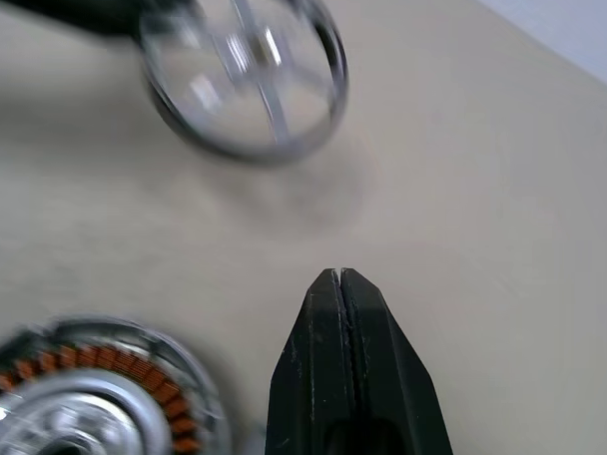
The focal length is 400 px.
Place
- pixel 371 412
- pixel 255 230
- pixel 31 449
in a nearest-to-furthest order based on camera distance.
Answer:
pixel 371 412 → pixel 31 449 → pixel 255 230

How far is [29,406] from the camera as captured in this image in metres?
0.105

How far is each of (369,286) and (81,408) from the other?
0.290 ft

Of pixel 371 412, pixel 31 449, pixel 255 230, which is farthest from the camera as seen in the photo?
pixel 255 230

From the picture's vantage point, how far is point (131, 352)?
0.390 feet

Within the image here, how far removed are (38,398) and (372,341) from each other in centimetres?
9.7

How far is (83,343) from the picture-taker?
11.8 centimetres

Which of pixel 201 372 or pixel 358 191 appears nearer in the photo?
pixel 201 372

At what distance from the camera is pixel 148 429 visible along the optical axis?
108 millimetres

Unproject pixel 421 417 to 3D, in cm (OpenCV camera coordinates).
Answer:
(1.8, 3.0, 6.2)

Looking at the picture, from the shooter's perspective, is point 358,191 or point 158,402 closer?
point 158,402

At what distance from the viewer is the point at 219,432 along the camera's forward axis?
0.113 metres

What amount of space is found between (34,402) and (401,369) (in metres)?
0.102

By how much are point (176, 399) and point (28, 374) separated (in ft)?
0.139

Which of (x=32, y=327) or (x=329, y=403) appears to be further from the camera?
(x=32, y=327)

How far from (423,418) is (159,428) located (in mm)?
80

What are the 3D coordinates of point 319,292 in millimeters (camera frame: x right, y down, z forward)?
(3, 14, 84)

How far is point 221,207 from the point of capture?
0.172m

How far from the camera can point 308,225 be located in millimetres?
180

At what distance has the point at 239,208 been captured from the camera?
0.174 m

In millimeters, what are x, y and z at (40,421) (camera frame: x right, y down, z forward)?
(-71, 53, 104)

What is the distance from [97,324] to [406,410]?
0.102 meters

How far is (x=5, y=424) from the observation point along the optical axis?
101 millimetres
